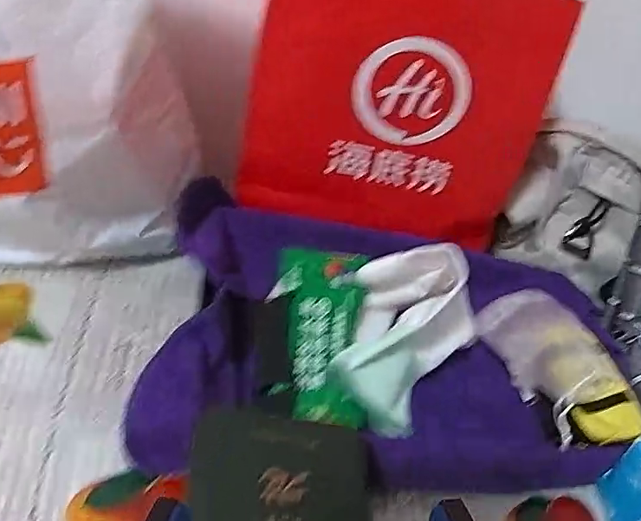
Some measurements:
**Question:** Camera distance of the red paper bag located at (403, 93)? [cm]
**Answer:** 37.6

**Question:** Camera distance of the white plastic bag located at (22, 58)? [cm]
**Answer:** 24.4

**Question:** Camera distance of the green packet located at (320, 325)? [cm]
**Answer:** 32.2

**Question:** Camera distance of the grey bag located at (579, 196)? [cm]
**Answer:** 45.9

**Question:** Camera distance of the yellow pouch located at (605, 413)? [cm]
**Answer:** 32.5

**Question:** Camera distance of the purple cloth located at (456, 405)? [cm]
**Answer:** 34.1

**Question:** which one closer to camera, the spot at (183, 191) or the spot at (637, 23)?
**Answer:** spot at (183, 191)

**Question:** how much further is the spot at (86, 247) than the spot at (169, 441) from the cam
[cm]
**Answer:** 10.1

